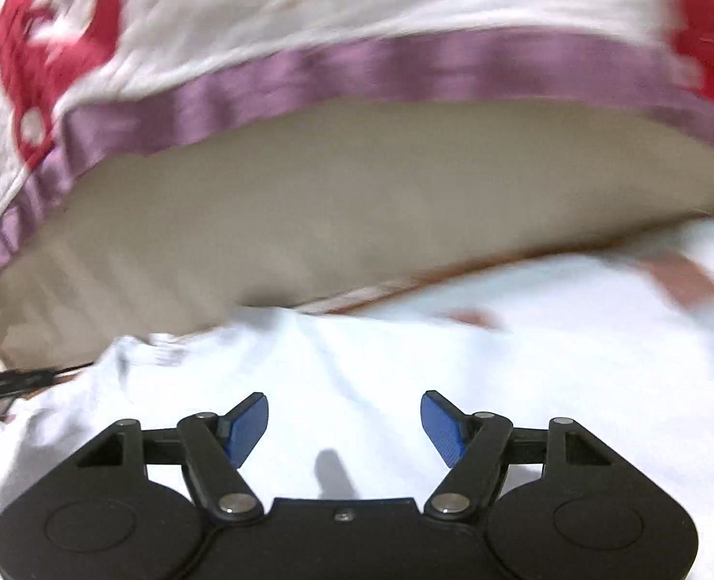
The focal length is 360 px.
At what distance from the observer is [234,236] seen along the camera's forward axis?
267 mm

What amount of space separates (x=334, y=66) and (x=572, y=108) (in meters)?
0.176

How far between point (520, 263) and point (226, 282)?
0.797 feet

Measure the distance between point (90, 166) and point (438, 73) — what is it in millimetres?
258

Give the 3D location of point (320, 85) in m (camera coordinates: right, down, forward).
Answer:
(-0.021, -0.129, 0.199)

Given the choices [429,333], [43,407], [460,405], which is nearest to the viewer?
[460,405]

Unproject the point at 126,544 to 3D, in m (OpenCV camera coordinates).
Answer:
(-0.035, 0.038, 0.035)

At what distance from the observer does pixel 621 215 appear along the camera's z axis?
10.21 inches

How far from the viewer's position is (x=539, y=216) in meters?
0.263

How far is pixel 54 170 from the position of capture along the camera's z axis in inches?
7.79

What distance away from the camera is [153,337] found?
0.317m

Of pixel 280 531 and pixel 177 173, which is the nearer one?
pixel 280 531

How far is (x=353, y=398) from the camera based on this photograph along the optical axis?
0.679 ft

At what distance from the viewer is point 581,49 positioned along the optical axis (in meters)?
0.144

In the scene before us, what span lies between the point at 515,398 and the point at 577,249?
163mm

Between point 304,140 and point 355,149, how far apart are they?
0.035 m

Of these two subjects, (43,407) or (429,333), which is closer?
(429,333)

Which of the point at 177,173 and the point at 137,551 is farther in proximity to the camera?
the point at 177,173

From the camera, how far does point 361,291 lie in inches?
11.60

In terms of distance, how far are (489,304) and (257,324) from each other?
18.6cm

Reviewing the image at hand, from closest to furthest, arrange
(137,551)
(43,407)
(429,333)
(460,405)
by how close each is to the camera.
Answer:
(137,551) → (460,405) → (429,333) → (43,407)

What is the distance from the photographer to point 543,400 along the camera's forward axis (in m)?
0.166

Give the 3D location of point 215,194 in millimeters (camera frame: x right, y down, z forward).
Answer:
(-105, -72, 248)
